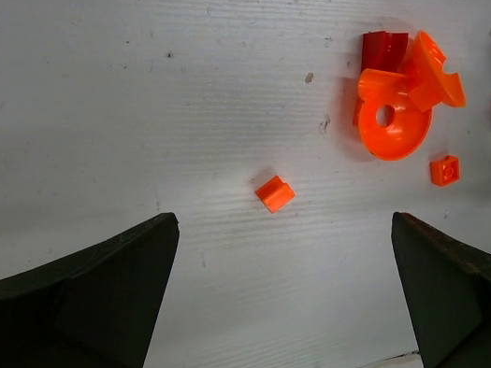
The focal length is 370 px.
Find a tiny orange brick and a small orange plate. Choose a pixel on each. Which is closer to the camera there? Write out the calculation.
Tiny orange brick: at (275, 193), depth ≈ 19.0 cm
Small orange plate: at (445, 170), depth ≈ 23.9 cm
Depths: 19.0 < 23.9
Answer: tiny orange brick
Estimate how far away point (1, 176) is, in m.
0.154
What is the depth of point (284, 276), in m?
0.223
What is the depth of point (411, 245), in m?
0.125
